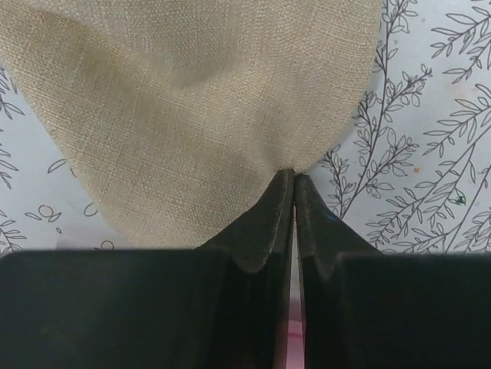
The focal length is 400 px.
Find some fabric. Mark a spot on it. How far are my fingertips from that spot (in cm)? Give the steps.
Where the fingertips would meet: at (294, 182), depth ~ 14.9 cm
Fabric: at (183, 32), depth ~ 12.6 cm
Ahead = object depth - fingertip depth = 12.6 - 14.9 = -2.3 cm
Right of the fingertips ~ -3.5 cm
Down from the fingertips ~ -5.1 cm
Total distance = sqrt(ahead**2 + right**2 + down**2) = sqrt((-2.3)**2 + (-3.5)**2 + (-5.1)**2) = 6.6 cm
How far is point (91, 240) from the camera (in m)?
0.165
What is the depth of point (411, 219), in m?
0.155
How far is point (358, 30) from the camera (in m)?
0.129
